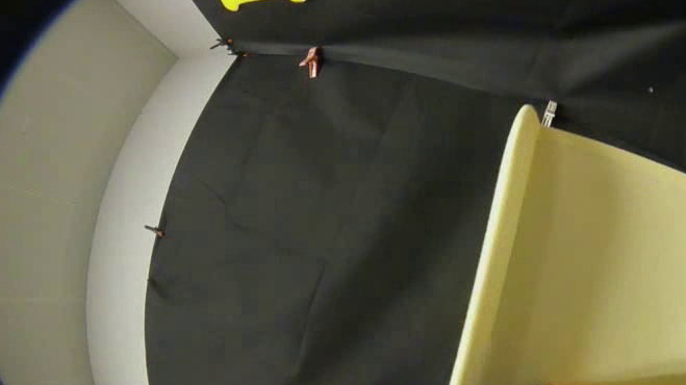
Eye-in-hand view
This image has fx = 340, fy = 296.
Locate a black cloth wall and estimate the distance from the camera (cm).
Answer:
[334, 208], 86.3 cm
How far away does the spot at pixel [277, 203] sit from the point where this was shot?
Answer:
92.6 cm
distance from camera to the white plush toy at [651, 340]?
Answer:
This image doesn't seem to have a white plush toy in it.
From the camera, how far is the spot at pixel [235, 224]?
Answer:
95.0 cm
